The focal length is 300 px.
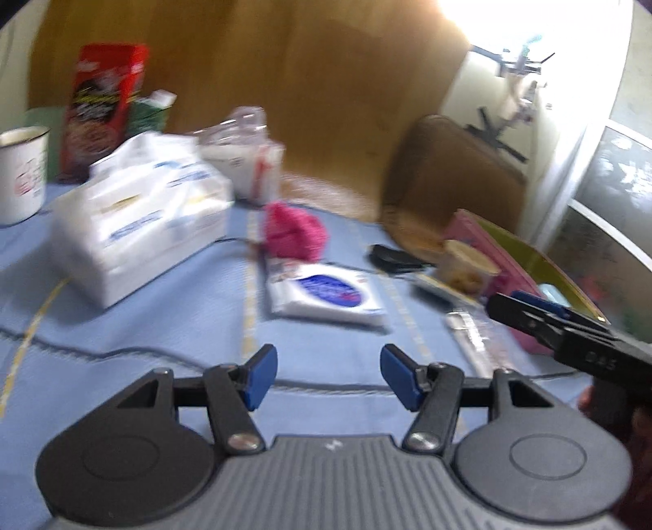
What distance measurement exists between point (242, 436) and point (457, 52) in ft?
2.07

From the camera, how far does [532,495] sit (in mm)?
38

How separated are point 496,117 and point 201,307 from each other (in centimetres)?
66.1

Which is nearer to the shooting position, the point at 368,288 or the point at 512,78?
the point at 368,288

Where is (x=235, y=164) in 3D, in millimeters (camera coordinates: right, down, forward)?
(-128, -152, 362)

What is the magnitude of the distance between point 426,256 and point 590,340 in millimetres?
340

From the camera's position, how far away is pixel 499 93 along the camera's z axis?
1.589ft

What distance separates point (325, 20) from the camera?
0.34m

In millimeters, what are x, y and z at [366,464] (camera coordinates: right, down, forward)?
(7, 38, 55)

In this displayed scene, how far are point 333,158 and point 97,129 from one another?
0.38 metres

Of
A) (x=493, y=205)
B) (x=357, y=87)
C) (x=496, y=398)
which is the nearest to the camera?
(x=496, y=398)

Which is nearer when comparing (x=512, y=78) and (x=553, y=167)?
(x=512, y=78)

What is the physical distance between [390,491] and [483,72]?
678 millimetres

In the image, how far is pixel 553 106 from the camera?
530 millimetres

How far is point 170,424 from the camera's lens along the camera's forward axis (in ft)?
0.20

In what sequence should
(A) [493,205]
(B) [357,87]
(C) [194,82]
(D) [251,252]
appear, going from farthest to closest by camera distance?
(A) [493,205], (B) [357,87], (C) [194,82], (D) [251,252]

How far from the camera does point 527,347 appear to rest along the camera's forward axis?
0.33 metres

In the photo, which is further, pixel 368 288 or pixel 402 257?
pixel 402 257

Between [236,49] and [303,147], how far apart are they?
20.4 centimetres

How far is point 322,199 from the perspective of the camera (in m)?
0.50

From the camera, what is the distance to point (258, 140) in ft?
1.26

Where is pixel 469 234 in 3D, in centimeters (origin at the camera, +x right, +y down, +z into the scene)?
(23.3, -7.9, 47.9)

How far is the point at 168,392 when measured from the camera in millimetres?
77
